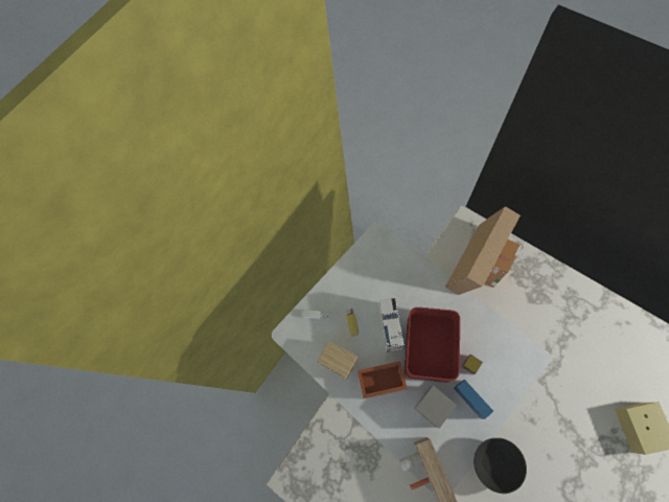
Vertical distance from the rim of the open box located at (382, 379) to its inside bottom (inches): 1.1
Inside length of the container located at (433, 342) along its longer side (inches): 4.9
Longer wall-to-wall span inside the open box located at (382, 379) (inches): 2.8
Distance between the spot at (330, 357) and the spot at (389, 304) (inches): 5.9
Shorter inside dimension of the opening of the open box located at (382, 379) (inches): 1.5
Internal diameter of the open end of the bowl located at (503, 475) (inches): 3.3
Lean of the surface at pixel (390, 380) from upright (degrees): 90
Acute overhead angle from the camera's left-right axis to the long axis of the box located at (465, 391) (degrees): 50
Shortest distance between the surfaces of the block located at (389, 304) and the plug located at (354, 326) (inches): 1.9
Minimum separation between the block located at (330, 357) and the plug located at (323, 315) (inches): 1.9
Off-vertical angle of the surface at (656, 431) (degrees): 90
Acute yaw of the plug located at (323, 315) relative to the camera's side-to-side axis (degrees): 8
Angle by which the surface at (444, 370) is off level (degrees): 0
